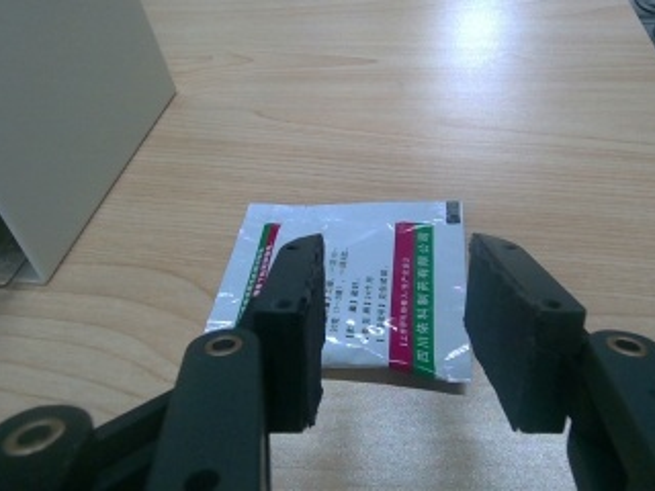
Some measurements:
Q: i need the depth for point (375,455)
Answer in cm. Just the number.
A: 12.4
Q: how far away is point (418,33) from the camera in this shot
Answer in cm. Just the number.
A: 26.2
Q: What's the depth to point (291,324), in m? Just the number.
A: 0.073
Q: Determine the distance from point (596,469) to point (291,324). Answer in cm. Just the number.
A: 5.1
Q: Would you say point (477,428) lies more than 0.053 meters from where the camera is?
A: Yes.
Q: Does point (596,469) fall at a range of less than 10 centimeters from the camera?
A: Yes.
